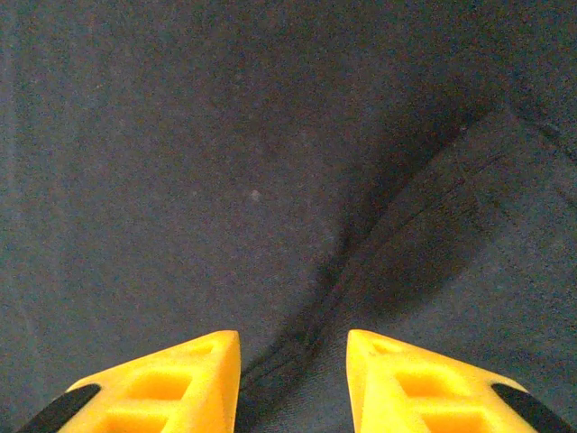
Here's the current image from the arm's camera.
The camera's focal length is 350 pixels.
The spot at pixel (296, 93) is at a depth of 11.2 centimeters.
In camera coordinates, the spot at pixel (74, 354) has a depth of 21.5 centimeters.
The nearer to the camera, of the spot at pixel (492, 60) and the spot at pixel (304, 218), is the spot at pixel (492, 60).
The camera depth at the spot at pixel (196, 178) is 13.7 centimeters.
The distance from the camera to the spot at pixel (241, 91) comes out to 11.8 centimeters.
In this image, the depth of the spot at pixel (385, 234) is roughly 11.6 centimeters.
